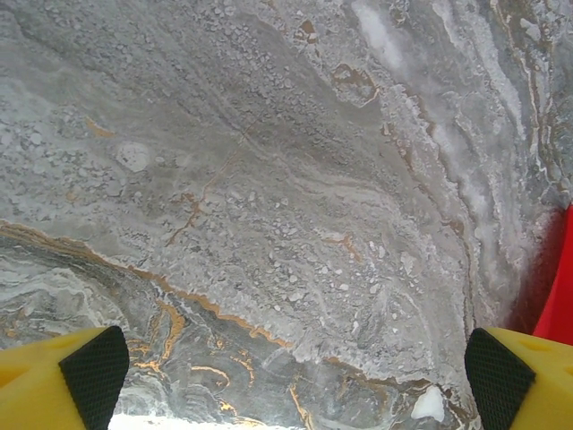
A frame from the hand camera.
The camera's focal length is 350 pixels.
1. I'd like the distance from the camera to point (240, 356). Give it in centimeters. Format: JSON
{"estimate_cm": 14.0}
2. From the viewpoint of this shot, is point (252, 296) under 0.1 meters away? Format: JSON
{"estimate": false}
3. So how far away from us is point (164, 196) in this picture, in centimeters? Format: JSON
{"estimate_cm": 12.7}
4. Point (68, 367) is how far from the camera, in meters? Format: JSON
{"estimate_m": 0.071}
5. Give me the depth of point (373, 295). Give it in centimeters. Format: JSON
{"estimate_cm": 16.1}
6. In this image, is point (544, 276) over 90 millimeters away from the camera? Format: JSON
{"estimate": true}
